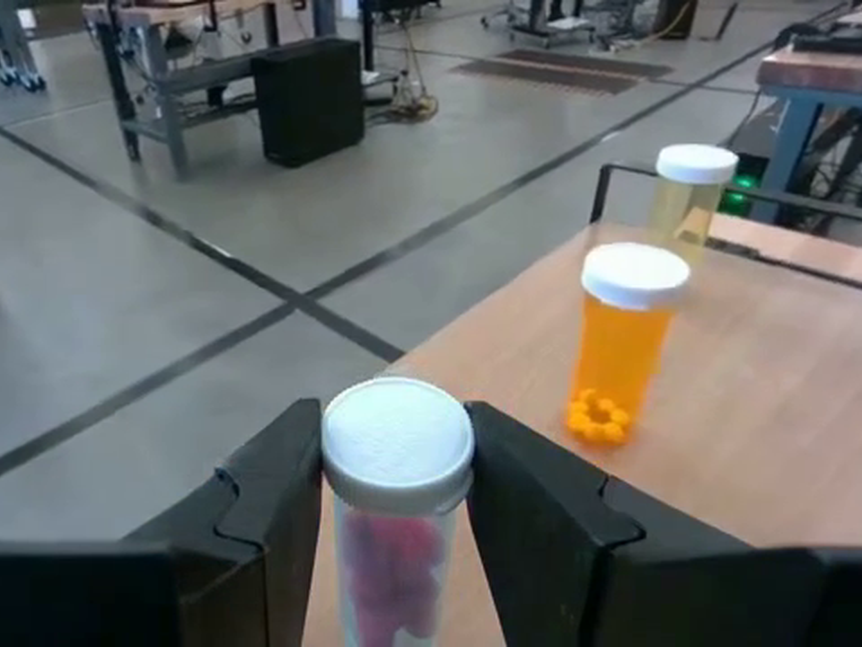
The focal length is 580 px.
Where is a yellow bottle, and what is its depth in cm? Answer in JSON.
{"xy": [634, 275], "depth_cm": 15.5}
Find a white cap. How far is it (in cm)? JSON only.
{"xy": [394, 425], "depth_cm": 9.8}
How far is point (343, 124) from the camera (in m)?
3.157
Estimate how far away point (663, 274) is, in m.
0.155
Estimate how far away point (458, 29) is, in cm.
537.6
